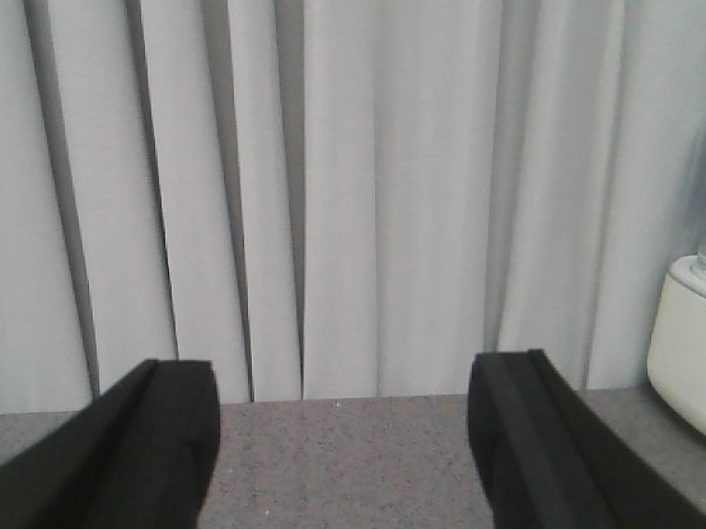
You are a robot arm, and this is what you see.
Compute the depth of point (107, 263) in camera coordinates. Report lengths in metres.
0.695 m
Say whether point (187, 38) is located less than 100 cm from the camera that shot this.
yep
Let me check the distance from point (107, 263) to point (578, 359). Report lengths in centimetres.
58.3 cm
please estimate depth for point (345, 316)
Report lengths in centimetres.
74.8 cm
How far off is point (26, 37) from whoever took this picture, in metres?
0.622 m
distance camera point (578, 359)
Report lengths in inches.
32.1 in
